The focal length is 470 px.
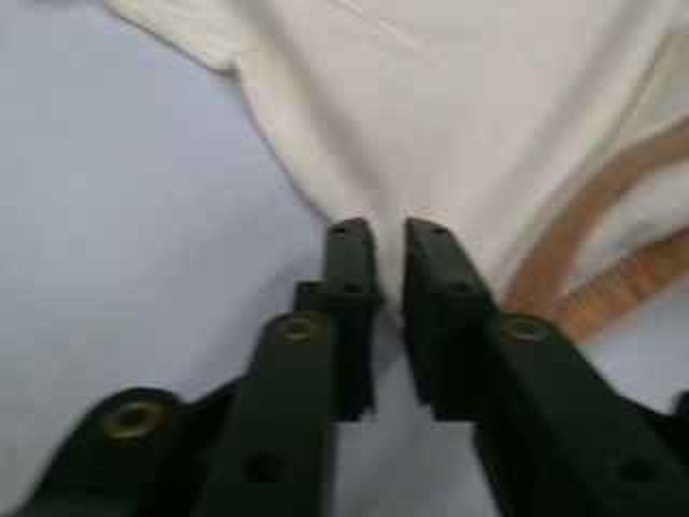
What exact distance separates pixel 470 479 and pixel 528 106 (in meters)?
0.100

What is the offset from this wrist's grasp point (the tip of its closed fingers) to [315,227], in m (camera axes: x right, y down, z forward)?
(-0.019, -0.010, 0.008)

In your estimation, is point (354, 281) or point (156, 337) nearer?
point (354, 281)

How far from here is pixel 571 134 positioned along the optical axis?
12.9cm

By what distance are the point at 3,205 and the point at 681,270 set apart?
166 millimetres

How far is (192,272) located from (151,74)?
6.5 centimetres

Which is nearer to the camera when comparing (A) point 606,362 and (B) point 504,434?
(B) point 504,434

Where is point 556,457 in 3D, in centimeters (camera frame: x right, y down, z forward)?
(2.3, 2.2, 5.0)

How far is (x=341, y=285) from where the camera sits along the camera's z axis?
0.078 m

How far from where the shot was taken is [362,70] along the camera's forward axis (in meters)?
0.133

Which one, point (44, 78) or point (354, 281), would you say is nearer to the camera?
point (354, 281)

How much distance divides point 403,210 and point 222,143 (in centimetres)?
5.6

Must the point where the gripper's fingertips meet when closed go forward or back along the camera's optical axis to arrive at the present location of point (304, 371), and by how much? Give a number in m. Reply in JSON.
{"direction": "back", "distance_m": 0.048}

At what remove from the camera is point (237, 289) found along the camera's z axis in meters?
0.117

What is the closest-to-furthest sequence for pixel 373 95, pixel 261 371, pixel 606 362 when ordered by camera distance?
pixel 261 371, pixel 606 362, pixel 373 95

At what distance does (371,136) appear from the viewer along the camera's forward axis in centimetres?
12.0

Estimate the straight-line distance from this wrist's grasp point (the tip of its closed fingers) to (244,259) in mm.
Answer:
38

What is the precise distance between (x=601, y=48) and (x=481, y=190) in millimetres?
74

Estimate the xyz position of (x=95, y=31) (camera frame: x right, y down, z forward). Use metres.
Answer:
(-0.077, -0.071, 0.146)

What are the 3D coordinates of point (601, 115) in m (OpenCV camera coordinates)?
(0.075, -0.042, 0.133)

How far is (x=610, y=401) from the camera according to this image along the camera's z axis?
0.056 m

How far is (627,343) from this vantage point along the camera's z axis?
11.1 cm

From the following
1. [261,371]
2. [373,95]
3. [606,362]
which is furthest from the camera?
[373,95]

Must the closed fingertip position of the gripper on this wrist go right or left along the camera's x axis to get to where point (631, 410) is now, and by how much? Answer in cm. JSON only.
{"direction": "right", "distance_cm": 2.2}

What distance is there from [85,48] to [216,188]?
0.065m

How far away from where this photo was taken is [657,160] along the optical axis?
0.353 feet

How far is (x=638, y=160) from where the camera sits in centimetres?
11.0
